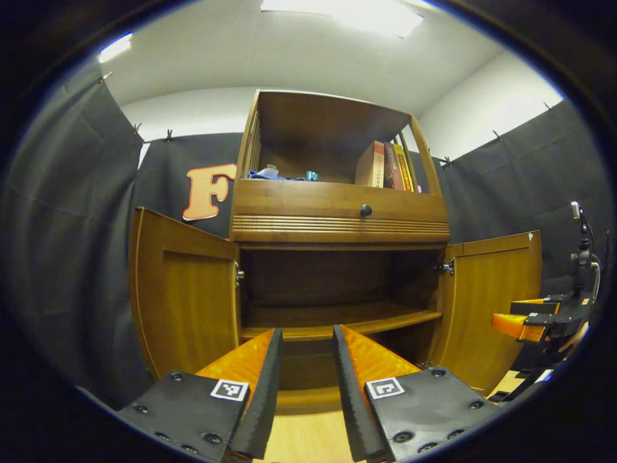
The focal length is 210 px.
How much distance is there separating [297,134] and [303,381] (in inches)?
42.46

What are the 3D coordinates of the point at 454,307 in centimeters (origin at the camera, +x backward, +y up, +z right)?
(-41.3, -22.7, 39.3)

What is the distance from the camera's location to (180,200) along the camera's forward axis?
0.885 m

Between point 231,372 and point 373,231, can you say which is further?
point 373,231

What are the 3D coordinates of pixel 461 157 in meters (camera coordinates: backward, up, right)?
(-1.034, 0.574, 1.046)

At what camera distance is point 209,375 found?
6.7cm

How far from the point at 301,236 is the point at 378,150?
21.15 inches

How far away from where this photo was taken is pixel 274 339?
4.61 inches

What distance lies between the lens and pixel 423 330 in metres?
0.535

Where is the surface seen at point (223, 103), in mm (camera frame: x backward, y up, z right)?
(-1512, 1418, -817)

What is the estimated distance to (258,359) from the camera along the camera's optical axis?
0.089 meters

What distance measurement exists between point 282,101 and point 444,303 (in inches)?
36.85

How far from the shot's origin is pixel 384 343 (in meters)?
0.747

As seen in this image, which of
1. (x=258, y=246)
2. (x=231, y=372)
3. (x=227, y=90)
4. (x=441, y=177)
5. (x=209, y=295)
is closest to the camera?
(x=231, y=372)

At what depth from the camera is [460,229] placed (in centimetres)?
97.2

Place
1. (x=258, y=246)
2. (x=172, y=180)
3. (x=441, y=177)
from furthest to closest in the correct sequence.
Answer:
(x=441, y=177), (x=172, y=180), (x=258, y=246)

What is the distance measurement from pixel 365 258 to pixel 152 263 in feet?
2.504

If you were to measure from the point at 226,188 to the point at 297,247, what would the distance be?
2.336ft

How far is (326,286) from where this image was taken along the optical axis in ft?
2.534

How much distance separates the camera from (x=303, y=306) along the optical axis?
75.2cm

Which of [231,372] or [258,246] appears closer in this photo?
[231,372]

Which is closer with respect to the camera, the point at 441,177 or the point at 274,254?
the point at 274,254

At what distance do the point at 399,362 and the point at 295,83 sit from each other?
2.559 meters
